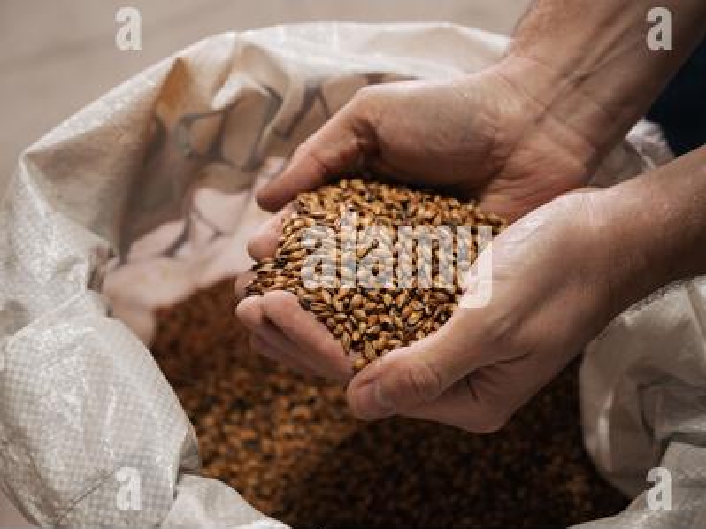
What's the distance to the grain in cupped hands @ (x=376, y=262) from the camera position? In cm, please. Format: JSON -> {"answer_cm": 70.3}
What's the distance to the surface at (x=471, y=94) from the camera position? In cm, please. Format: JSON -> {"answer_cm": 76.1}
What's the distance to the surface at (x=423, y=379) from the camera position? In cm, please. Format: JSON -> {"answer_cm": 65.2}
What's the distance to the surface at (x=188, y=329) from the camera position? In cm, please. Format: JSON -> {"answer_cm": 85.4}
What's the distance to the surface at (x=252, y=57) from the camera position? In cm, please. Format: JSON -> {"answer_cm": 78.4}
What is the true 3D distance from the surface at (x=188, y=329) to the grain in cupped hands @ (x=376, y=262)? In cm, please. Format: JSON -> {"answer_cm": 19.7}
